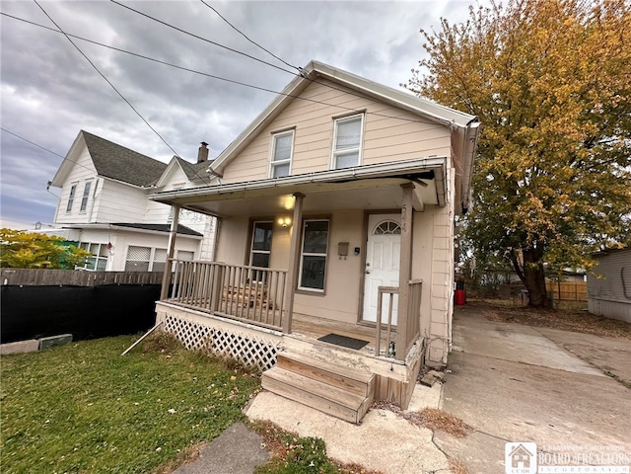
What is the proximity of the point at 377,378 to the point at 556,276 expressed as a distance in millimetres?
11795

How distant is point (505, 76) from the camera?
31.1 ft

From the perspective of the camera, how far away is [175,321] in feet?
17.7

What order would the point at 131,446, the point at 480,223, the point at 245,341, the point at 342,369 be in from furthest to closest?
the point at 480,223, the point at 245,341, the point at 342,369, the point at 131,446

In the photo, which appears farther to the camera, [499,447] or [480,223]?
[480,223]

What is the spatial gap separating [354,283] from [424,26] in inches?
445

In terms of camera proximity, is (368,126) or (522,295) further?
(522,295)

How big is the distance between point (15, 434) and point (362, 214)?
5445 mm

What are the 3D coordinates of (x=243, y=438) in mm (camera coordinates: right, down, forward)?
(-710, 1974, 2557)

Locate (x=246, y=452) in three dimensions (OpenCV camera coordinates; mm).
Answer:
(-620, 1950, 2363)

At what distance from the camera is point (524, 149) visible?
28.8 feet

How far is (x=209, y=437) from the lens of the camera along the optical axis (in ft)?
8.30

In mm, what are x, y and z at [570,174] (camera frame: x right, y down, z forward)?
(8007, -1967, 8203)

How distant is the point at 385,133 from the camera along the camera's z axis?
5324 millimetres

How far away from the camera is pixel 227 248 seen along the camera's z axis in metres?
7.18

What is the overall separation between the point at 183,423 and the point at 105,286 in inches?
178

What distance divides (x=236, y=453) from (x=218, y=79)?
700 centimetres

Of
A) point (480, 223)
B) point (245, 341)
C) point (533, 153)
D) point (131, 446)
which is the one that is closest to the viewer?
point (131, 446)

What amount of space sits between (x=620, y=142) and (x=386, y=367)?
12.2 m

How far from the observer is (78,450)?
233cm

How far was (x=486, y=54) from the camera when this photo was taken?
10062mm

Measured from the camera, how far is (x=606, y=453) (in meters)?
2.46
